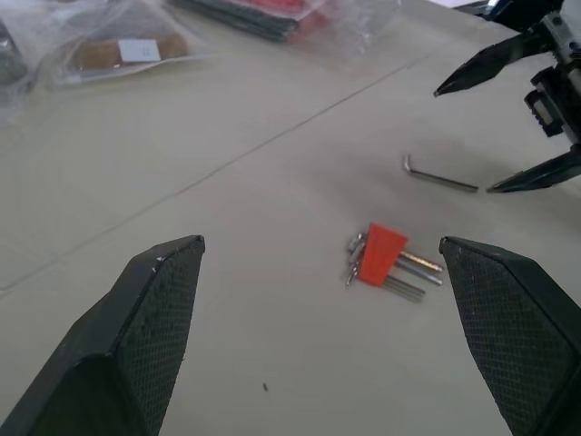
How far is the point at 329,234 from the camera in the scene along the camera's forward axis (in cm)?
26.9

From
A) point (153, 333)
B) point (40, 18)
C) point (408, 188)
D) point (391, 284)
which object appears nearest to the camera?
point (153, 333)

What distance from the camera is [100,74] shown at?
1.233 ft

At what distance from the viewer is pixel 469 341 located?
88mm

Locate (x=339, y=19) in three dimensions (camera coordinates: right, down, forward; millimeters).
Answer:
(72, -287, 519)

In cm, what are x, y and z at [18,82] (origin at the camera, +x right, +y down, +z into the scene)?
(-26.5, -13.3, 35.0)

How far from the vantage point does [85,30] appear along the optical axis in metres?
0.40

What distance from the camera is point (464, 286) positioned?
0.09 m

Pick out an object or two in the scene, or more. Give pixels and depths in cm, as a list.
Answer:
- loose hex key (438, 177): 32.8 cm

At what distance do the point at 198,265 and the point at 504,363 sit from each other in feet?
0.24

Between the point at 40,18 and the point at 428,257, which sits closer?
the point at 428,257

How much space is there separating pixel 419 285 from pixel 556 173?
0.406ft

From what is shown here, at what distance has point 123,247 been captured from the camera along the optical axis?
9.54 inches

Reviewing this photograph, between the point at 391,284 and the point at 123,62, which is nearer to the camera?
the point at 391,284

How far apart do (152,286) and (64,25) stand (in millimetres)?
454

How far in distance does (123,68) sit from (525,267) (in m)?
0.42

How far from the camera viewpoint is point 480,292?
8.3 cm

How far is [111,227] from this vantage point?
0.827 ft
